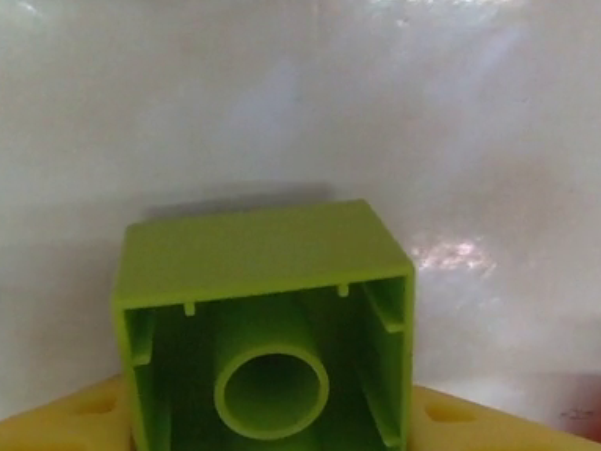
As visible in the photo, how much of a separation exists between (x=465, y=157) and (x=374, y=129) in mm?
15

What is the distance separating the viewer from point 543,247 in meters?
0.098

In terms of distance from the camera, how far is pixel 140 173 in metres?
0.080

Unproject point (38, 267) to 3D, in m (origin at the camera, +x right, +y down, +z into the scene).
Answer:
(-0.036, 0.006, 0.083)

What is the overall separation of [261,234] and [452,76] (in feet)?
0.112

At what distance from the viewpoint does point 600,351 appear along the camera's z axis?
0.359ft

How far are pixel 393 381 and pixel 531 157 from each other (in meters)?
0.039

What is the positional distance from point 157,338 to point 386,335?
0.029 m

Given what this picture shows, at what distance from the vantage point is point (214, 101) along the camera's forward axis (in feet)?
0.256

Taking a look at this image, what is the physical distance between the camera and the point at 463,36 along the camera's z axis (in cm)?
8.1

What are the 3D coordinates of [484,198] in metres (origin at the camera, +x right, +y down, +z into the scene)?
(0.027, -0.004, 0.092)

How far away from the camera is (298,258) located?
0.229ft

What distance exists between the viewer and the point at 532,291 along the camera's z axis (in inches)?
3.99

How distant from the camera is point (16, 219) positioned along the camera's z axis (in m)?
0.079

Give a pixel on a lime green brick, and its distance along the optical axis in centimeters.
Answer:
(267, 338), 7.1 centimeters
